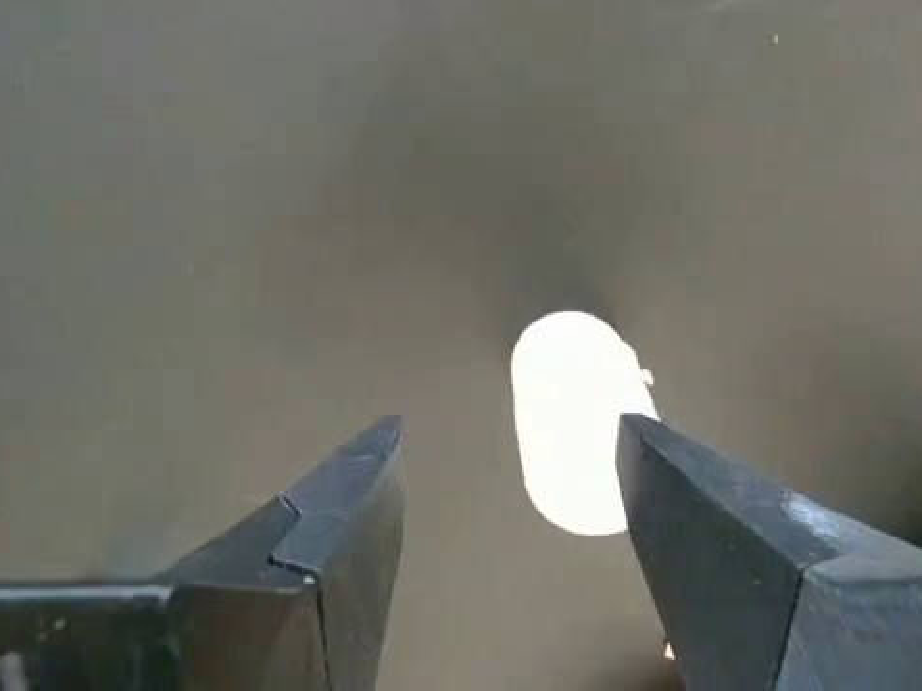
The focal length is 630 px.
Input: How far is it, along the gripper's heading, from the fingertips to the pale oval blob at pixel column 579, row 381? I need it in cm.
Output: The pale oval blob at pixel column 579, row 381: 6.7 cm.
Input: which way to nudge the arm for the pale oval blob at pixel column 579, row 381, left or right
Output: For the pale oval blob at pixel column 579, row 381, it's right.
